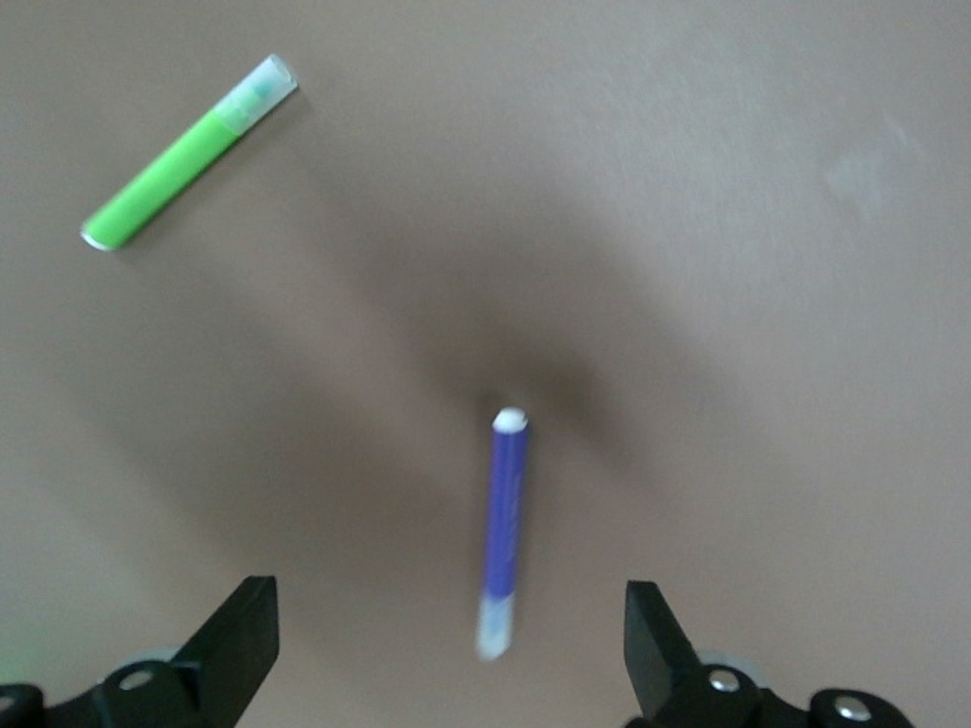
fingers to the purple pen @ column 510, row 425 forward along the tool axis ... 11 centimetres
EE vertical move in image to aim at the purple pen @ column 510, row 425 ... up
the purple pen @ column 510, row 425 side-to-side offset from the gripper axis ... 2 centimetres to the right
